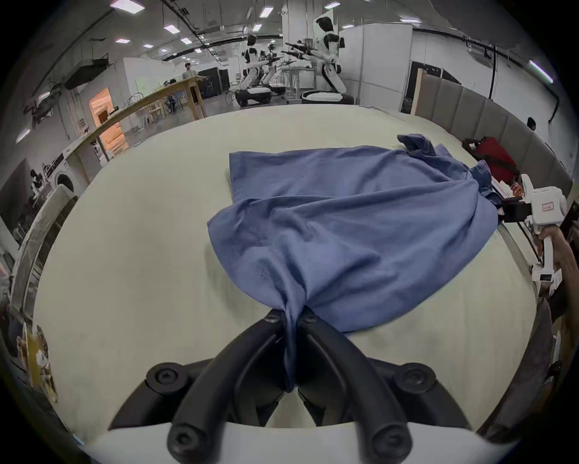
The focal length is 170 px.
[request] Distance from camera: which is greater, point column 276, row 115 or point column 178, row 117? Format: JSON
[reply] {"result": "point column 178, row 117"}
[request] From the camera, how far is point column 222, row 273, in centimetres? Format: JSON
[reply] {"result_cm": 16.0}
[request] Need depth of point column 356, row 106 from the camera. Measure in centimetres. Format: JSON
[reply] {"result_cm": 75.7}
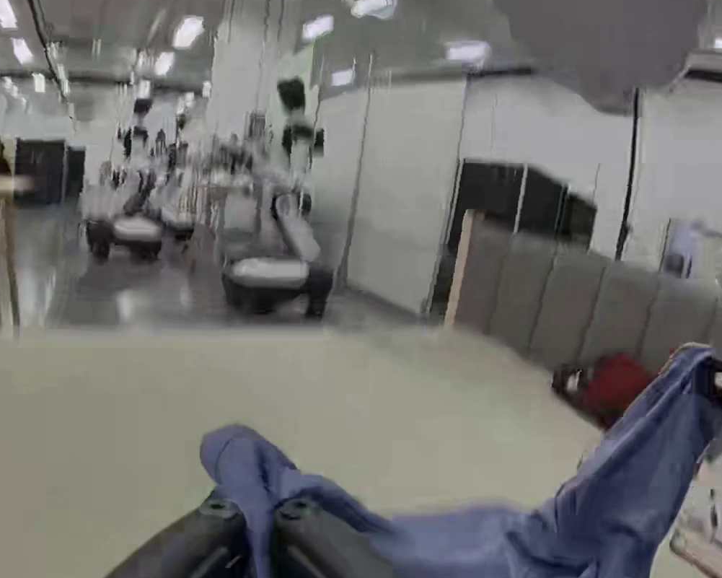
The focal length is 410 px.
[request] Distance from camera: which is greater, point column 475, row 366 or point column 586, row 169? Format: JSON
[reply] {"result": "point column 586, row 169"}
[request] From the camera, how far is point column 183, row 203, in centimetres? Format: JSON
[reply] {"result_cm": 456.8}
[request] Need depth of point column 288, row 395 from the camera. Measure in centimetres. Format: JSON
[reply] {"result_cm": 76.0}
